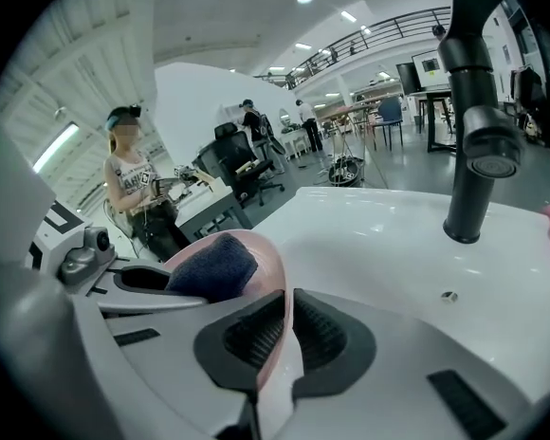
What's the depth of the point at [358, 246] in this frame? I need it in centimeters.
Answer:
The point at [358, 246] is at a depth of 16.5 cm.
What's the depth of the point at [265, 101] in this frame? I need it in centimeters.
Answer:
The point at [265, 101] is at a depth of 336.3 cm.
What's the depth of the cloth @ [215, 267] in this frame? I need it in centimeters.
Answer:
The cloth @ [215, 267] is at a depth of 12.8 cm.
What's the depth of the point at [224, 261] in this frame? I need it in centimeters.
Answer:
The point at [224, 261] is at a depth of 13.3 cm.
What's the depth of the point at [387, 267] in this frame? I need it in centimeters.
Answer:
The point at [387, 267] is at a depth of 12.5 cm.
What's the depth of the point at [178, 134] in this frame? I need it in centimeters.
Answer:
The point at [178, 134] is at a depth of 214.1 cm.
